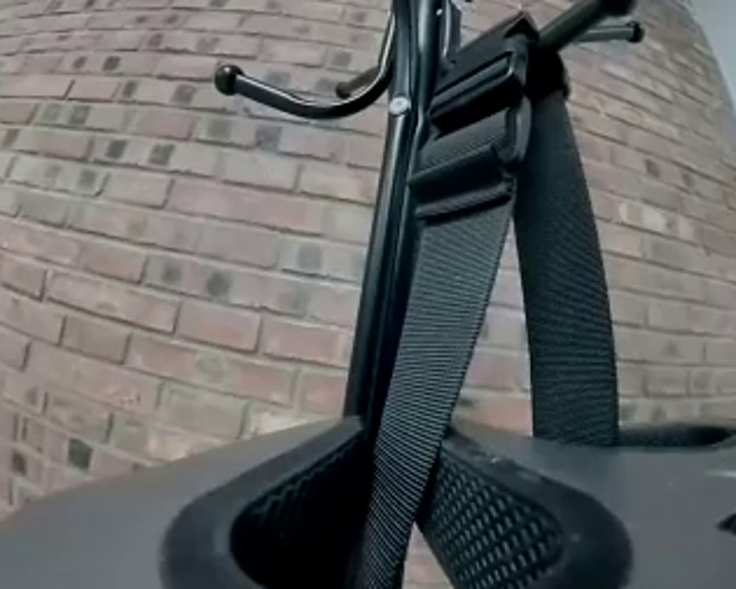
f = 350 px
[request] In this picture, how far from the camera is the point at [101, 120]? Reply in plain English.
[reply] 47.8 centimeters, roughly.
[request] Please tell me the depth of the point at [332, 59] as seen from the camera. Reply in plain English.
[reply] The depth is 52.3 centimeters.
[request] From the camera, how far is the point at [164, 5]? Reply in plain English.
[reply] Estimated at 51.6 centimeters.
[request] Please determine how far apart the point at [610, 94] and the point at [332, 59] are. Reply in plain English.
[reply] It comes to 57.4 centimeters.
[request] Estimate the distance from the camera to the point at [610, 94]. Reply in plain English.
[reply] 56.9 centimeters from the camera.
